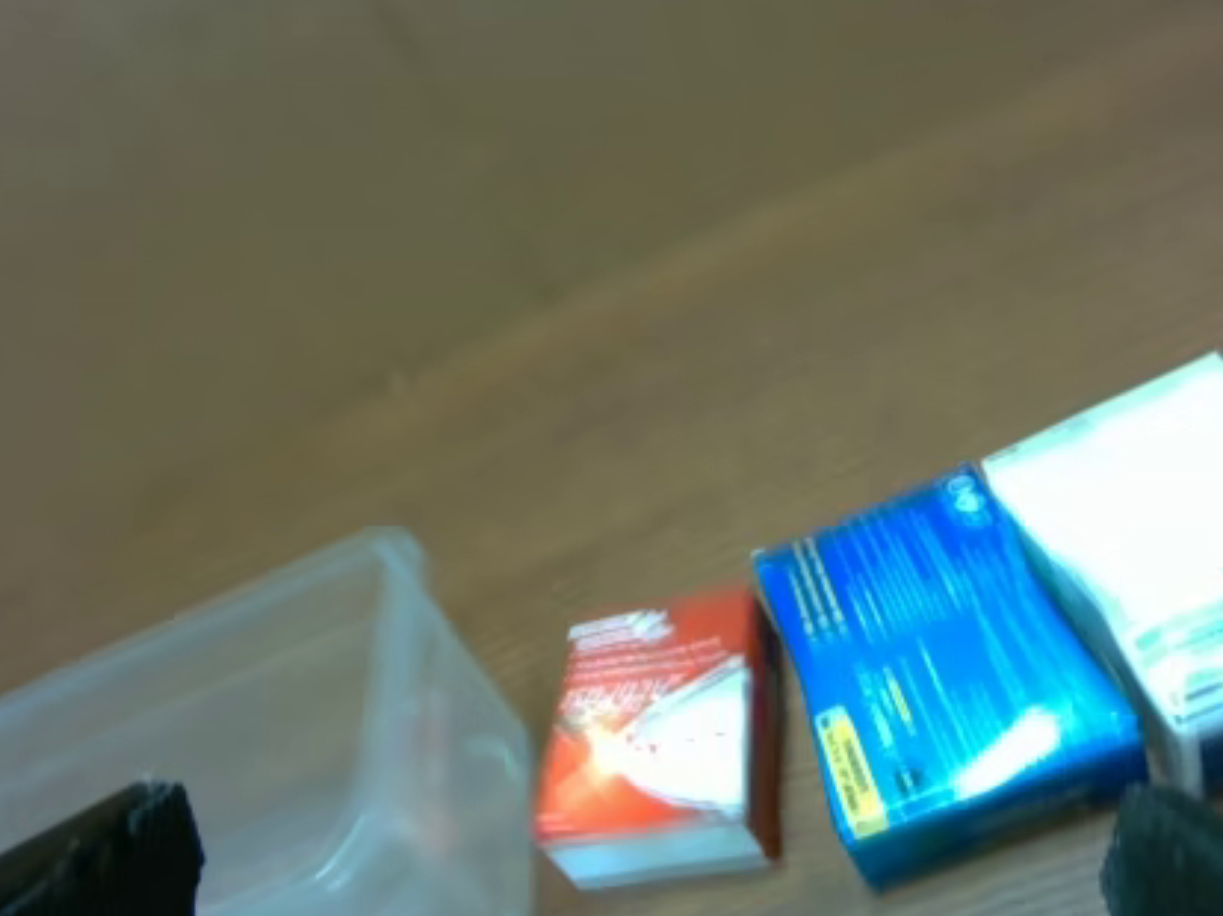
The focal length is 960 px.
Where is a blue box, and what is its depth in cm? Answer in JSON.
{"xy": [973, 716], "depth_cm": 25.5}
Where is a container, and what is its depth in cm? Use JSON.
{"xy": [302, 698], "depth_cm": 37.3}
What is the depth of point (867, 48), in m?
0.558
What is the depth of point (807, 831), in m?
0.285
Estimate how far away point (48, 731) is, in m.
0.377
